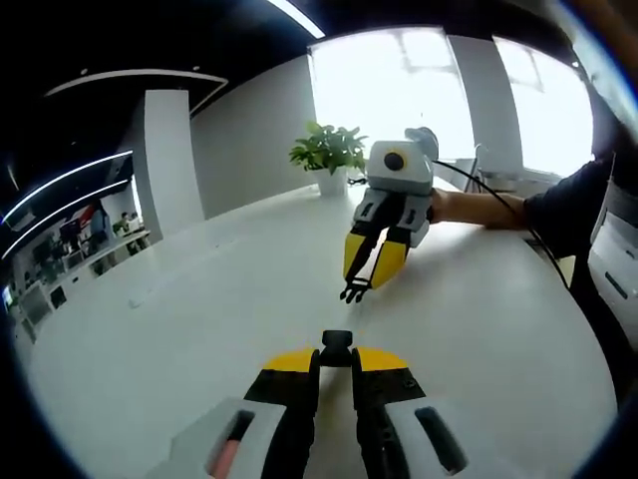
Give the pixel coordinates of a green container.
This image doesn't seem to have a green container in it.
closest to cam between the spot at pixel (354, 117) and the potted green plant? Tell me briefly.
That would be the potted green plant.
For the white table at (189, 340) and the spot at pixel (276, 124), which is farther from the camera? Tell me briefly.
Farther: the spot at pixel (276, 124)
Along the viewing direction, how far away is the spot at pixel (269, 209)? Tell me briefly.
Roughly 87.0 centimetres.
